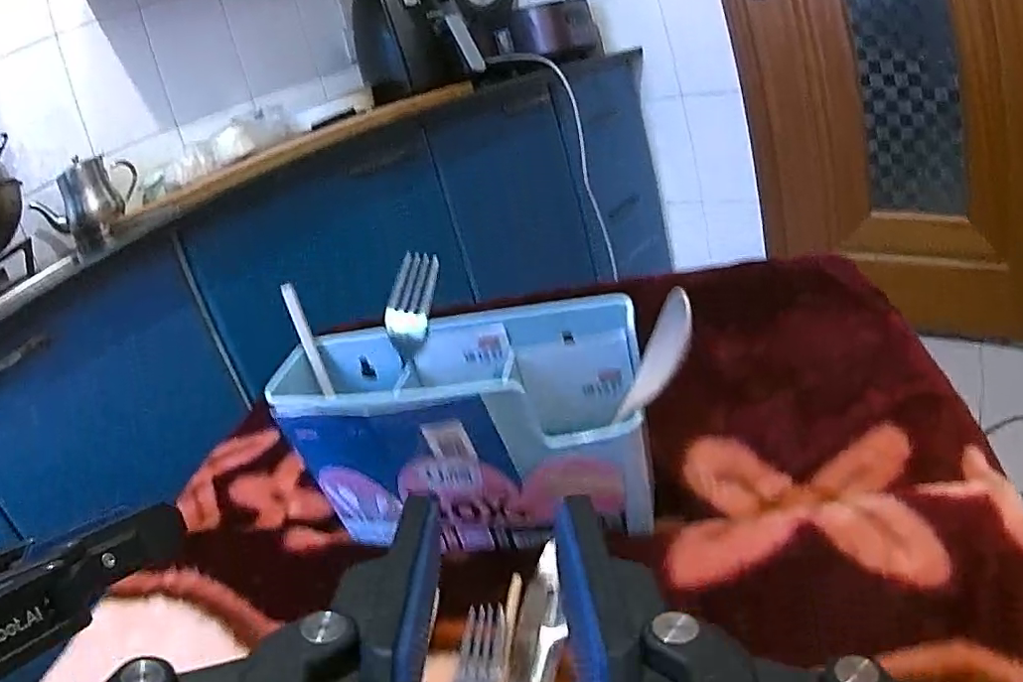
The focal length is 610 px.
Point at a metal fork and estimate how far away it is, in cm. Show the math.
Position in the image: (405, 322)
Opposite edges: (400, 359), (418, 254)
Size in pixels = sqrt((418 - 400)^2 + (359 - 254)^2) = 107 px
Actual size: about 6.0 cm
Distance = focal length * actual size / size in pixels = 610 * 6.0 / 107 = 34.2 cm
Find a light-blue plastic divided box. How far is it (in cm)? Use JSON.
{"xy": [500, 425], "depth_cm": 26.9}
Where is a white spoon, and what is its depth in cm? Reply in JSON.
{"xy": [670, 336], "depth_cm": 26.0}
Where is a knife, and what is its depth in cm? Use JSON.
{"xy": [538, 631], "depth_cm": 25.6}
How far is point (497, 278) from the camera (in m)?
1.159
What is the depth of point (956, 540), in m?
0.218
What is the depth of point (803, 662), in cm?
20.4
